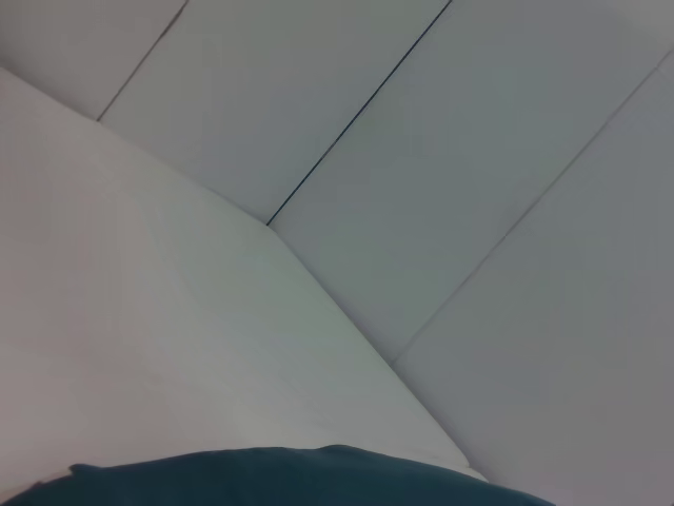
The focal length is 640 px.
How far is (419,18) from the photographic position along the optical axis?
3.690ft

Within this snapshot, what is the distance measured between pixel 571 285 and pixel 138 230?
1.854 ft

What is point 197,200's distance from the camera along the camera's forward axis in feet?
3.153

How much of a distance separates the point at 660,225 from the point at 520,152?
0.230m

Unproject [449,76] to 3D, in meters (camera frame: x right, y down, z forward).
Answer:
(0.201, -0.306, 1.090)

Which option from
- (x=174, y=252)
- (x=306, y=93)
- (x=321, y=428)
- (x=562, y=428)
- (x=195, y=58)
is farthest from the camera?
(x=306, y=93)

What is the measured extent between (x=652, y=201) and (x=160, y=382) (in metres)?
0.692

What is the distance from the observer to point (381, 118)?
1147 millimetres

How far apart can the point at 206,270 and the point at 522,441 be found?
18.34 inches

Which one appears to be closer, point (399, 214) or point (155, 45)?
point (155, 45)

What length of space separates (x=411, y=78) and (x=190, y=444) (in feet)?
2.915

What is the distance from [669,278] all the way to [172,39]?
2.405 feet

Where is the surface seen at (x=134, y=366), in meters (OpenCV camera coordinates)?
(-0.128, 0.071, 0.422)

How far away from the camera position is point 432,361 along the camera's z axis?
951 mm

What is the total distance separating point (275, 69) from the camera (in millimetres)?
1032

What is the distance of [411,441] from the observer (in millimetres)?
734

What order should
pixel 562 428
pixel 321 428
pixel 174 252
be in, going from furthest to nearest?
1. pixel 562 428
2. pixel 174 252
3. pixel 321 428

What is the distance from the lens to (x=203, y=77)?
38.28 inches

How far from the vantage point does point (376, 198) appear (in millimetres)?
1104

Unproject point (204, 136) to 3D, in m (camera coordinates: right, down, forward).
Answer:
(-0.201, -0.194, 1.033)

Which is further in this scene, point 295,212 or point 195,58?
point 295,212

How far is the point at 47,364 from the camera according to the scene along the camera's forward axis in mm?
356

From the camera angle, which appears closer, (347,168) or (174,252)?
(174,252)
